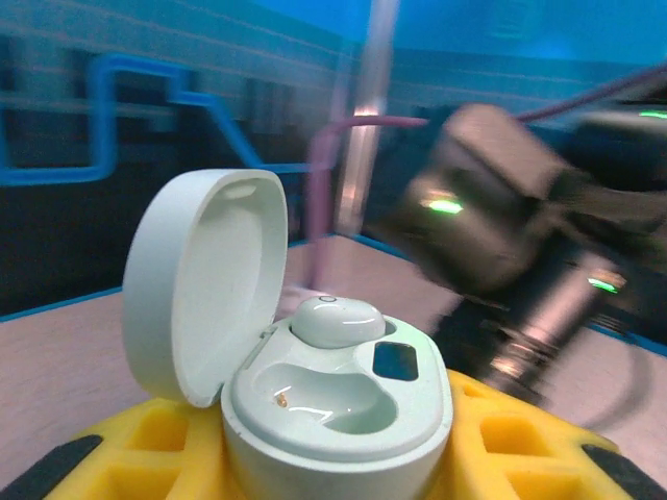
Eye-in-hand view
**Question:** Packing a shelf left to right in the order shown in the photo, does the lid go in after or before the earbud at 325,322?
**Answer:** before

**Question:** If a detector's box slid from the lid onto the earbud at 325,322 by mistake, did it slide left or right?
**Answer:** right

